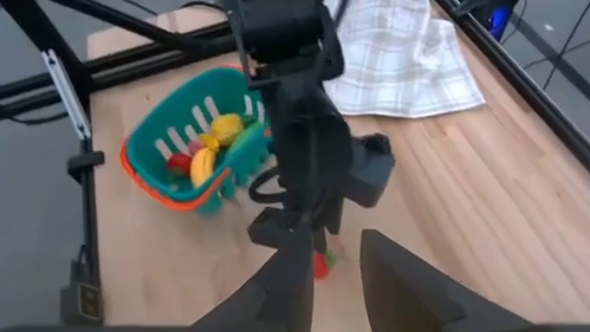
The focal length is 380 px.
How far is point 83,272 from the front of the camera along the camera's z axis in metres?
0.526

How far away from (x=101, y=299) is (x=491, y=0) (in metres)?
0.864

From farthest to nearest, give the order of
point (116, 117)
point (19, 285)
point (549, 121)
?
point (19, 285), point (116, 117), point (549, 121)

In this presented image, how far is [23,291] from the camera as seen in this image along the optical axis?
1421 mm

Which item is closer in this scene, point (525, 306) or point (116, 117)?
point (525, 306)

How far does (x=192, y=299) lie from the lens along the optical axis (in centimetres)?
51.1

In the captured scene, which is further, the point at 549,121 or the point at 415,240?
the point at 549,121

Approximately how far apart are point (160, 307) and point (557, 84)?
1.916 metres

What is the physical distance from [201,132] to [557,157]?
56.8 cm

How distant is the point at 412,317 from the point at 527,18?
241.1 centimetres

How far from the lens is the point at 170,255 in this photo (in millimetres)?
549

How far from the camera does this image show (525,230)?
52.0 cm

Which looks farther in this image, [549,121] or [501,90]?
[501,90]

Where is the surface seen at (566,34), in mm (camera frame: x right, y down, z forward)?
(1368, -659, 1887)

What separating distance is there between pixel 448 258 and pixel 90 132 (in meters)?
0.624

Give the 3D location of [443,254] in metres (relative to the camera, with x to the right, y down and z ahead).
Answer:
(0.204, 0.121, 0.513)

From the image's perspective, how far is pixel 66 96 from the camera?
0.668 m

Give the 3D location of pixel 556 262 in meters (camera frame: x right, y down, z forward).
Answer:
(0.348, 0.129, 0.492)

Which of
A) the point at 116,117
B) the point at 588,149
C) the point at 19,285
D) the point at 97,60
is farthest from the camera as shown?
the point at 19,285

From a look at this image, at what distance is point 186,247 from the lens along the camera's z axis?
553 millimetres

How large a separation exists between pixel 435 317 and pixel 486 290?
1.636 feet

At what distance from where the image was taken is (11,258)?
1.501 m

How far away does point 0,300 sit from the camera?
4.629ft
